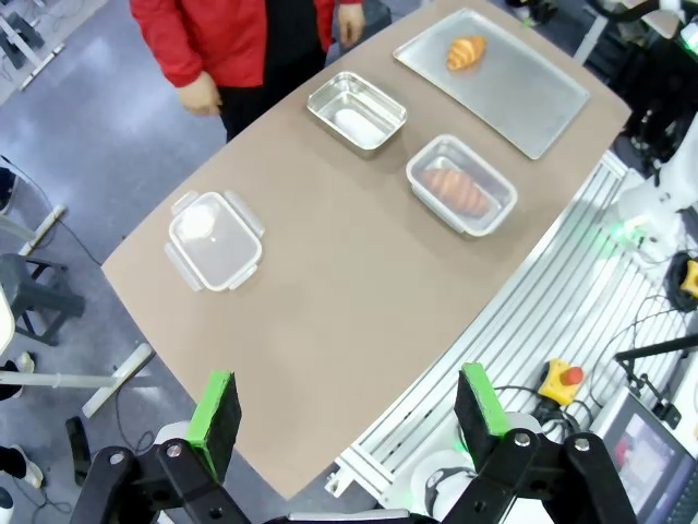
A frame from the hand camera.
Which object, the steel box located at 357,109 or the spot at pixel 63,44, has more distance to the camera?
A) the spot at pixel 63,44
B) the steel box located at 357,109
A

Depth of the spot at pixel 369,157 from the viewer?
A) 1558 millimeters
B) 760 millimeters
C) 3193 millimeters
B

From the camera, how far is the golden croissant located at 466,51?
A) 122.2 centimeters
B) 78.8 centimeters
B

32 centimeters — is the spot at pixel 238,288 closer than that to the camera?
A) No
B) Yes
A

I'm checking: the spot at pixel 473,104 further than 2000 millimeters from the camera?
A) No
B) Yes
A

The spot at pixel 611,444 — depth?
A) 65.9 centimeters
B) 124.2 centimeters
A

